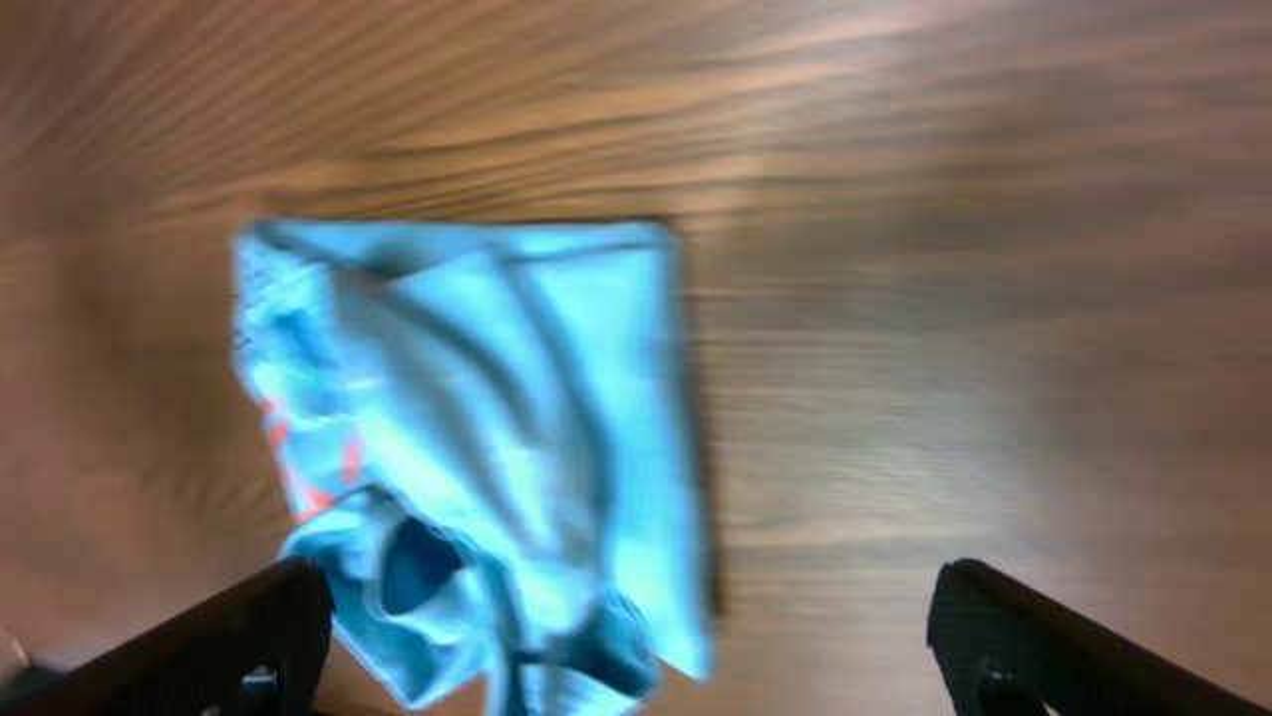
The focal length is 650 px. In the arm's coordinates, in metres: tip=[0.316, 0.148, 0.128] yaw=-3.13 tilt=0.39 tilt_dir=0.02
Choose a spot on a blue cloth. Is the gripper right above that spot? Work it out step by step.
Blue cloth: pixel (462, 351)
Going straight down, the gripper lands at: (791, 300)
Offset right in the picture ≈ -0.108 m
Offset up in the picture ≈ -0.024 m
Picture right, in the arm's axes = (cos(yaw), sin(yaw)) = (cos(-3.13), sin(-3.13)) = (-1.000, -0.012)
Picture up, in the arm's axes = (-sin(yaw), cos(yaw)) = (0.012, -1.000)
Move = offset right × picture right + offset up × picture up = -0.108 × (-1.000, -0.012) + (-0.024) × (0.012, -1.000) = (0.108, 0.025) m
Goal = tip + move = (0.316, 0.148) + (0.108, 0.025) = (0.424, 0.173) m
Distance to move = √(0.108² + 0.025²) = 0.111 m
Lined up (within 0.02 m)? 0.111 ≥ 0.02, so no
